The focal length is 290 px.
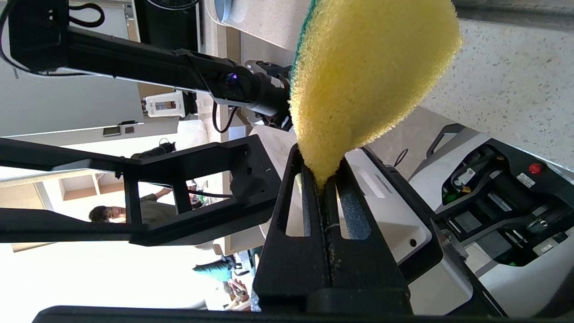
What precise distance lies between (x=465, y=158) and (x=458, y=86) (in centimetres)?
80.4

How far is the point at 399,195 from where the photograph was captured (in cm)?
44.1

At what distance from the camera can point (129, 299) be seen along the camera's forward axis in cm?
391.5

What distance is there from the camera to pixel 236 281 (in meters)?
3.789

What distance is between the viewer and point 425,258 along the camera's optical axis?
0.390 metres

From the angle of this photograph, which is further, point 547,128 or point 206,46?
point 206,46

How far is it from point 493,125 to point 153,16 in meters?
1.445

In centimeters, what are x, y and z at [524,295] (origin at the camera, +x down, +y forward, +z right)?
(41.4, 86.5, 72.8)

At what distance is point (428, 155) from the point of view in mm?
1115

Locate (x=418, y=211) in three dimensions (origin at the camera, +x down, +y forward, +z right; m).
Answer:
(0.078, 0.435, 0.199)

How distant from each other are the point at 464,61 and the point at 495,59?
1.14 inches

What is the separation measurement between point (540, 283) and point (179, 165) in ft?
3.545

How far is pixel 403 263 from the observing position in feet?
1.338

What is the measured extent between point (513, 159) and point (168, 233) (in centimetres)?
97.2

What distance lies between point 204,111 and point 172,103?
544 mm

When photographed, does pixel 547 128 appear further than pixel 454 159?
No

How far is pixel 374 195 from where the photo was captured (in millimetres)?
408

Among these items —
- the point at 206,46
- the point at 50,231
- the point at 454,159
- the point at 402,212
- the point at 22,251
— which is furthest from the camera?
the point at 22,251

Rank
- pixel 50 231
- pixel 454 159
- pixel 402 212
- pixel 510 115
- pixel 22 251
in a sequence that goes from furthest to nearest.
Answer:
pixel 22 251, pixel 454 159, pixel 402 212, pixel 510 115, pixel 50 231

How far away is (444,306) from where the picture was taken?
1.186ft

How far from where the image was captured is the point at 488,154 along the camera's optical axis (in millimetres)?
910

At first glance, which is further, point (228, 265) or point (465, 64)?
point (228, 265)

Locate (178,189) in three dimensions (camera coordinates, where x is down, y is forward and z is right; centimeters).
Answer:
(3.0, 29.6, -11.3)
